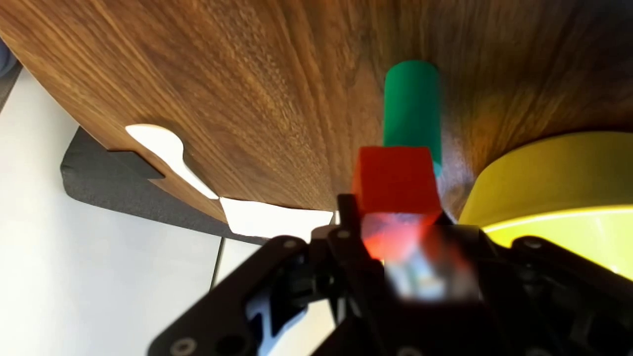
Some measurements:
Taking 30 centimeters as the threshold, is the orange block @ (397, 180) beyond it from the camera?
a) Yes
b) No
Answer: b
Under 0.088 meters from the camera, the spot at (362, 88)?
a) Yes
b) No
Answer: b
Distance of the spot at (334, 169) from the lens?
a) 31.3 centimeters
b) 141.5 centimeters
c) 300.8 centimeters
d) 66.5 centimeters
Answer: a
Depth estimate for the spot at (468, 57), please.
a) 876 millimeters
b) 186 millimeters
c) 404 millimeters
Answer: b
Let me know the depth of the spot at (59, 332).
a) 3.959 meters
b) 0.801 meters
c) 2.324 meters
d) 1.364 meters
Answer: d
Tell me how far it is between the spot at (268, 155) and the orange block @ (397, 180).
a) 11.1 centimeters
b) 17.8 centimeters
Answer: b
